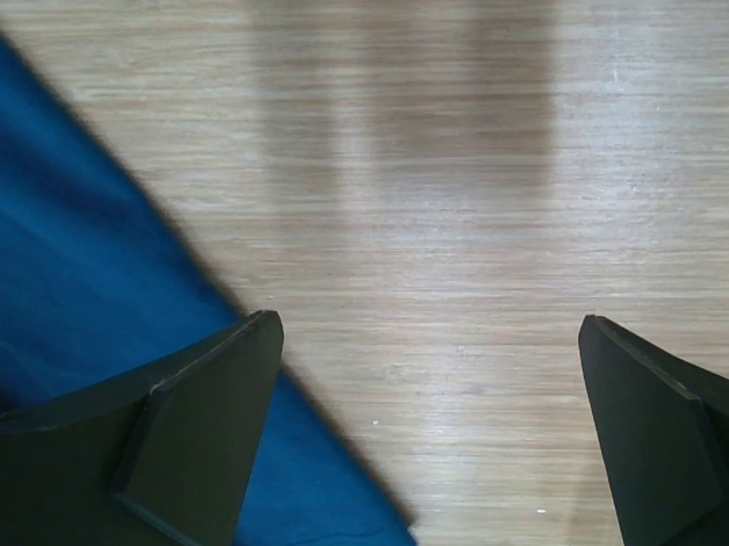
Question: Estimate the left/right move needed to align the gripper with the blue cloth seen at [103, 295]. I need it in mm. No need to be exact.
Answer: 132 mm left.

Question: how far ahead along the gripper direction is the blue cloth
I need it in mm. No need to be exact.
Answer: Around 43 mm.

